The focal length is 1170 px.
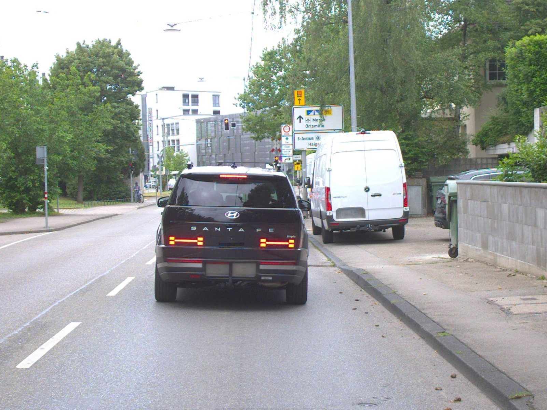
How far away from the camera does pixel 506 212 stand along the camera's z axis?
57.8 feet

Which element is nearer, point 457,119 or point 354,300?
point 354,300

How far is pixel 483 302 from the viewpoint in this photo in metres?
13.3

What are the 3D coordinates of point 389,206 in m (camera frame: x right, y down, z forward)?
(2.69, 0.04, 27.14)

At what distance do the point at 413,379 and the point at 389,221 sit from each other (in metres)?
17.8

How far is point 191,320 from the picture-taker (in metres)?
12.9

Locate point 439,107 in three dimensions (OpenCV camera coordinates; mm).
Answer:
(6768, -3927, 47784)

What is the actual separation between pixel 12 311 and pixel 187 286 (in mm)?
2042

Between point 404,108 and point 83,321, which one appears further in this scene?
point 404,108

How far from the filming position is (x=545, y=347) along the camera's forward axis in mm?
9847

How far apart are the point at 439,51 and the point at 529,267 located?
2883cm

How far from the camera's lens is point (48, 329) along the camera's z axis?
38.8 ft

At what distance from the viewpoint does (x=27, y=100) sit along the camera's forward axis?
149ft

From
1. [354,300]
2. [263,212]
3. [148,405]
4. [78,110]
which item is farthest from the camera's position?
[78,110]

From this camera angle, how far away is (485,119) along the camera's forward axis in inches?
1918

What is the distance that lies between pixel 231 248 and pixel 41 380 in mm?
4707

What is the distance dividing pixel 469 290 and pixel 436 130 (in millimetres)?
29051

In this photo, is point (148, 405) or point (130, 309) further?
point (130, 309)

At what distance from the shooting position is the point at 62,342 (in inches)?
424

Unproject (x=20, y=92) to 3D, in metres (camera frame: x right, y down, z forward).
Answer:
(-9.85, -4.34, 45.47)

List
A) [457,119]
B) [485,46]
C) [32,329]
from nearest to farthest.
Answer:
[32,329]
[485,46]
[457,119]

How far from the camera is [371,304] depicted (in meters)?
14.8

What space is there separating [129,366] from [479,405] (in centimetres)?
298
